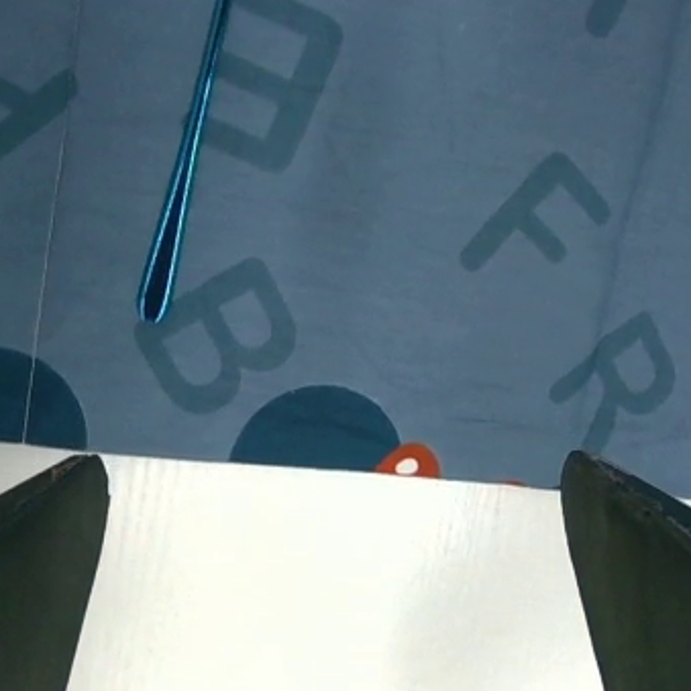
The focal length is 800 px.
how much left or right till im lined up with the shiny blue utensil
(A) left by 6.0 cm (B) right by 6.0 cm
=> A
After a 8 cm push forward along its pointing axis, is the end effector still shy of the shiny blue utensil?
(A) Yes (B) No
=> A
